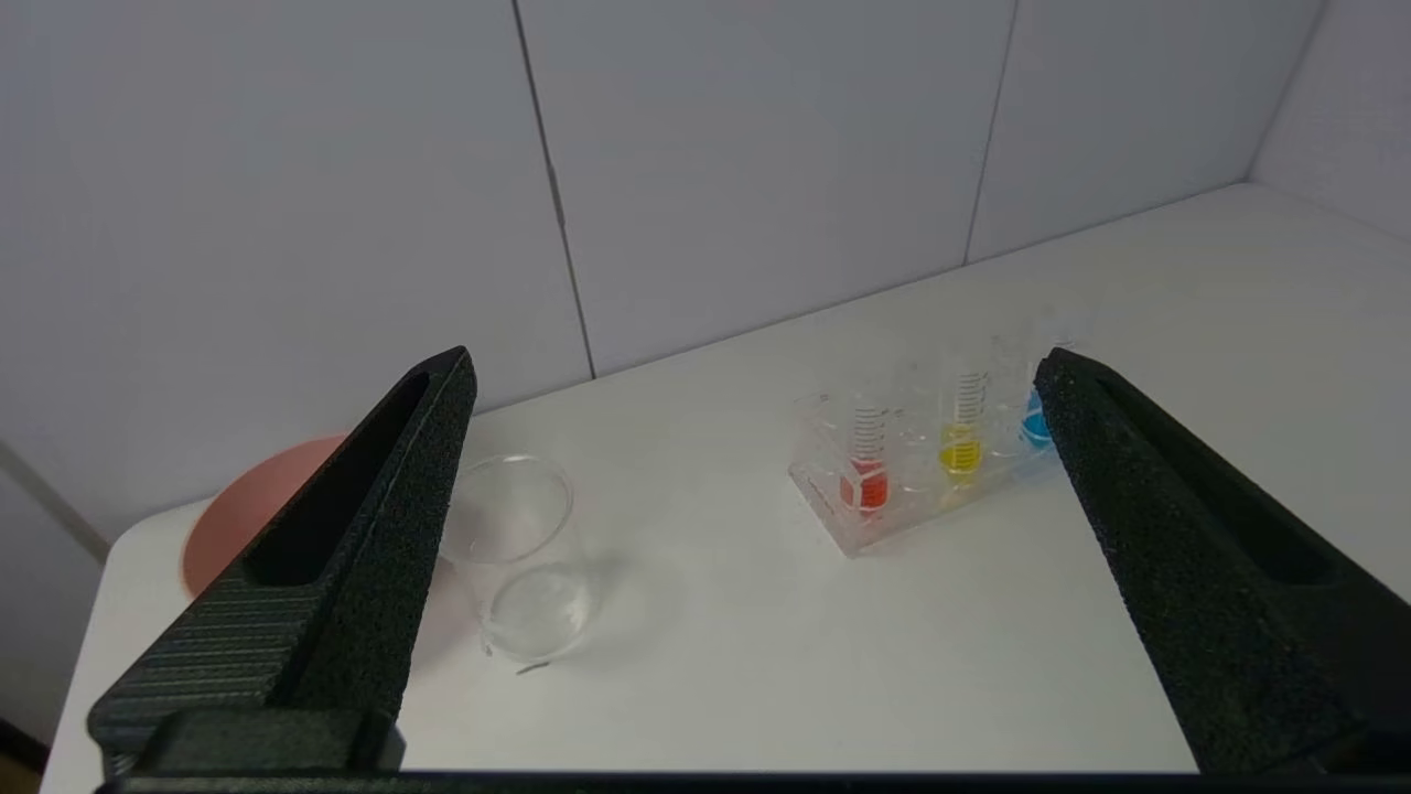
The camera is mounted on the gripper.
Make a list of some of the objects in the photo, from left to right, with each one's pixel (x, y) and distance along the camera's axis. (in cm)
- pink plate: [237, 514]; 46.5 cm
- clear glass beaker: [512, 539]; 46.9 cm
- clear test tube rack: [861, 508]; 46.3 cm
- test tube: [866, 435]; 44.0 cm
- test tube: [962, 396]; 45.5 cm
- test tube: [1068, 326]; 64.8 cm

